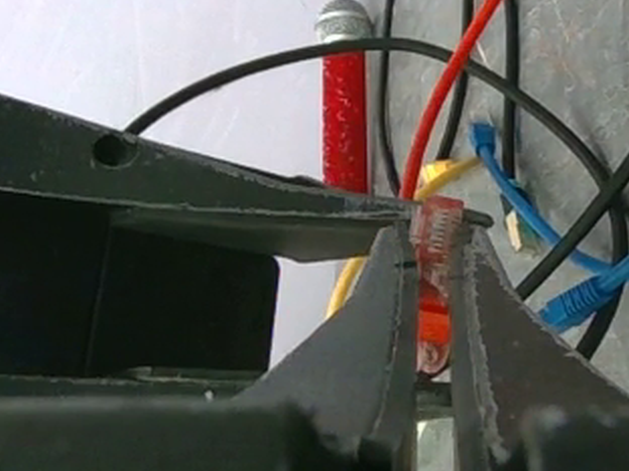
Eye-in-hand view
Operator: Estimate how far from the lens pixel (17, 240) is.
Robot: 20.0 centimetres
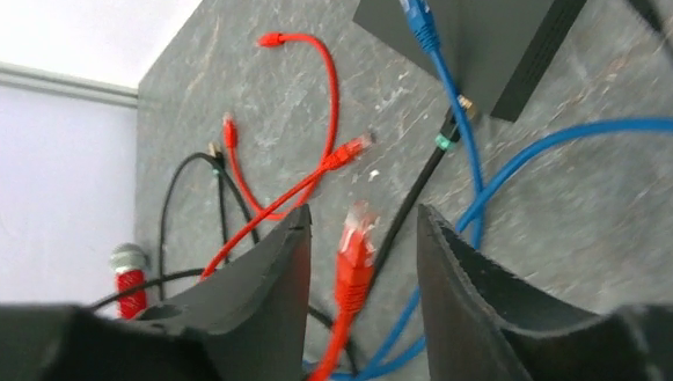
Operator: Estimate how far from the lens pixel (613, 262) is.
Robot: 23.4 centimetres
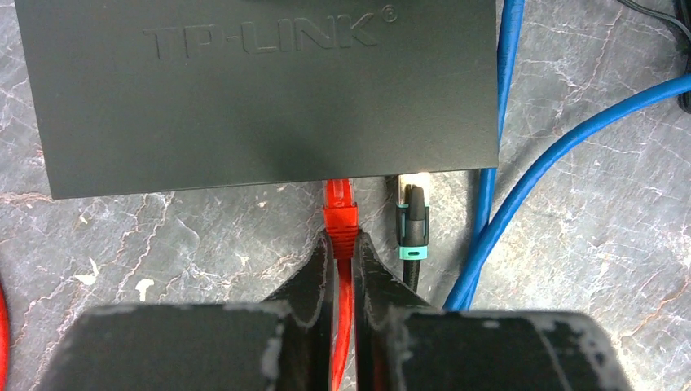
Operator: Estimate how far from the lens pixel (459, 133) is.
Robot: 12.4 centimetres
